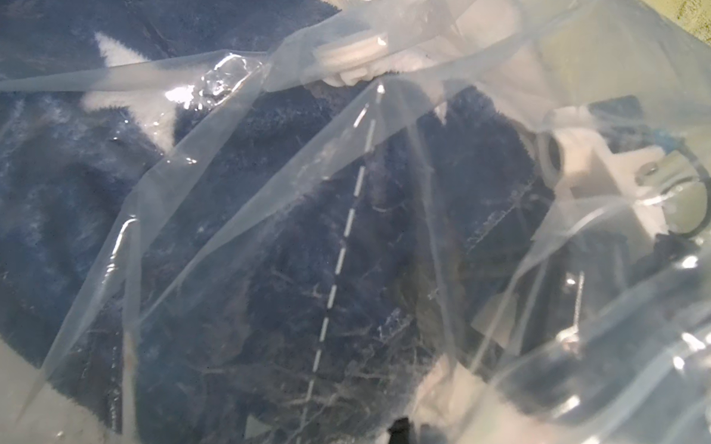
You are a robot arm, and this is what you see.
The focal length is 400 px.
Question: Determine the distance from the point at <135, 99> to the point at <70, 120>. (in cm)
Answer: I get 2.4cm.

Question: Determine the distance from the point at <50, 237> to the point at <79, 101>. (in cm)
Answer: I get 5.4cm.

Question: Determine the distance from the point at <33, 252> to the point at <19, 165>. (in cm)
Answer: I get 3.3cm.

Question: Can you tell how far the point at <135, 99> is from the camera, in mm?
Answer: It's 187mm away.

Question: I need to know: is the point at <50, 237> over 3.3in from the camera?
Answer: Yes

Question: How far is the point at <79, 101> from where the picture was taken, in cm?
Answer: Approximately 18.4cm.

